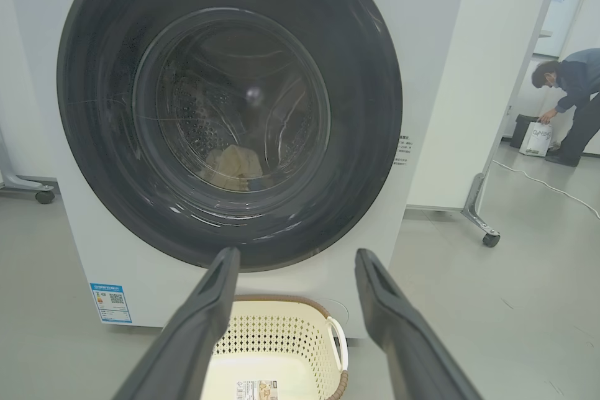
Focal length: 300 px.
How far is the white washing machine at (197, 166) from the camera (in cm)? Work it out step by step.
Physical size: about 54.4 cm
Edge pixels: (56, 166), (414, 166)
Apparent size = 414 - 56 = 358 px
Distance = focal length * physical size / apparent size = 300 * 54.4 / 358 = 45.6 cm
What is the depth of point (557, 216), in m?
1.451
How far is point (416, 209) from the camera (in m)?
1.356
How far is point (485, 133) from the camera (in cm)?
111.2
